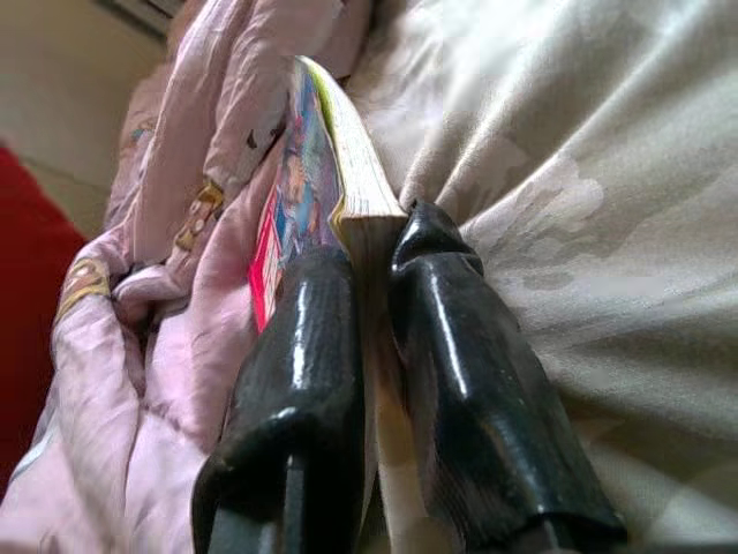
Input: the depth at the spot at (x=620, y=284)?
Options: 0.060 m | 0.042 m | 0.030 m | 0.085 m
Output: 0.085 m
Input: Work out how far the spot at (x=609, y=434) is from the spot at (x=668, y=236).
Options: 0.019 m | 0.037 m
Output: 0.037 m
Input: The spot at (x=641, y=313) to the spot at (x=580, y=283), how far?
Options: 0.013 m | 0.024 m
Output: 0.013 m
